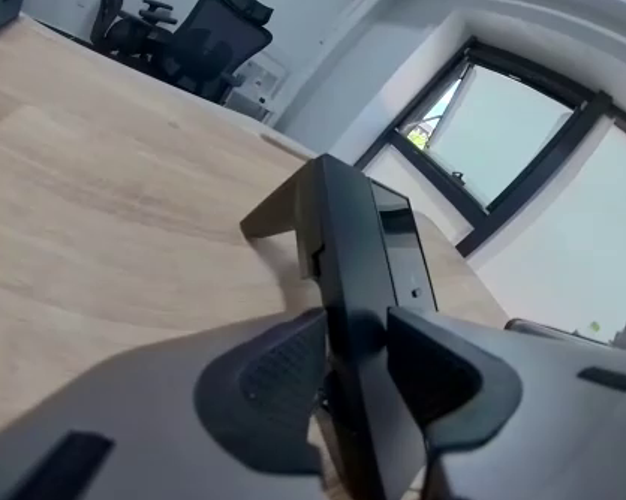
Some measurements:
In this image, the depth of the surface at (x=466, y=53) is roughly 83.5 cm.
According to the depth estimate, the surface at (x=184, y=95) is 26.0 cm from the camera.
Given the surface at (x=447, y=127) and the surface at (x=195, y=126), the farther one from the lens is the surface at (x=447, y=127).
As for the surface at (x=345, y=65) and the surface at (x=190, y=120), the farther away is the surface at (x=345, y=65).
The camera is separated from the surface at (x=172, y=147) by 18.9 cm.
